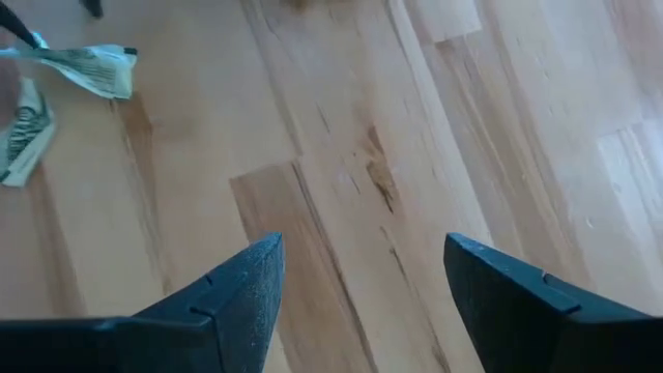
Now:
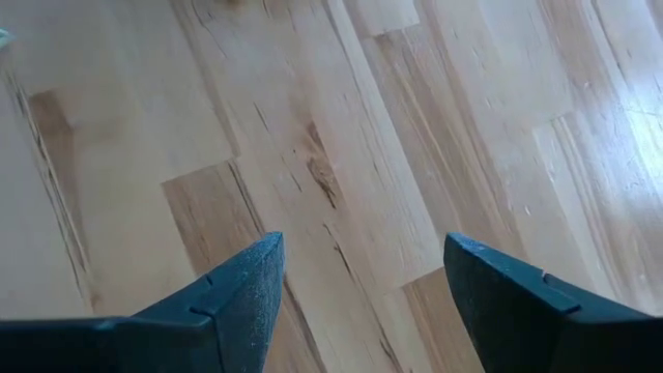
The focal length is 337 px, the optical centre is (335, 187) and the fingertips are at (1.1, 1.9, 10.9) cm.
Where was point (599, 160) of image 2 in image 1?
out of view
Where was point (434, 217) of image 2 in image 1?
[490, 223]
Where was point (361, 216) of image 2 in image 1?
[417, 220]
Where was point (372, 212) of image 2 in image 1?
[428, 217]
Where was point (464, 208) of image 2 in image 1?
[522, 217]
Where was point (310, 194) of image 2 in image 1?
[368, 196]
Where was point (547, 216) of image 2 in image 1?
[611, 229]
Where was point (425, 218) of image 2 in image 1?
[480, 224]
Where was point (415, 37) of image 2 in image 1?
[477, 44]
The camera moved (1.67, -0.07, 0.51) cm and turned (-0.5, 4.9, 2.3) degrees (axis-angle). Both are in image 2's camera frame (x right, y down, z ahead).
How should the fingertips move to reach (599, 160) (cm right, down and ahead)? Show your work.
In image 1: out of view, so can't triangulate
Estimated depth ~ 22.5 cm
Right of the camera ~ 17.9 cm
Down from the camera ~ -1.9 cm
Offset = (right, down, depth) - fingertips = (17.9, -1.9, 22.5) - (1.1, 1.9, 10.9) = (16.8, -3.8, 11.6) cm
Would closing now pinch that exact spot? no
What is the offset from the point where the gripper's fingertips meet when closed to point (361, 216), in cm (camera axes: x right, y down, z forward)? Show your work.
In image 1: (417, 220)
Lens distortion: small
Without the rotation = (417, 220) rotated by (0.5, -4.9, -2.3) degrees = (388, 214)
Shift in x = 388 - 361 = 27 px
Pixels from centre = 388 - 335 = 53 px
Depth = (focal length * move right - pixels from centre * move ahead) / shift = (337 * 1.67 - 53 * 0.51) / 27 = (562.79 - 27.03) / 27 = 535.76 / 27 = 19.8 cm
Right of the camera = (x - centre x) * depth / focal length = (361 - 335) * 19.8 / 337 = 1.5 cm
Down from the camera = (y - centre y) * depth / focal length = (216 - 187) * 19.8 / 337 = 1.7 cm
Offset = (right, down, depth) - fingertips = (1.5, 1.7, 19.8) - (1.1, 1.9, 10.9) = (0.4, -0.2, 8.9) cm
Would closing now pinch that exact spot? no
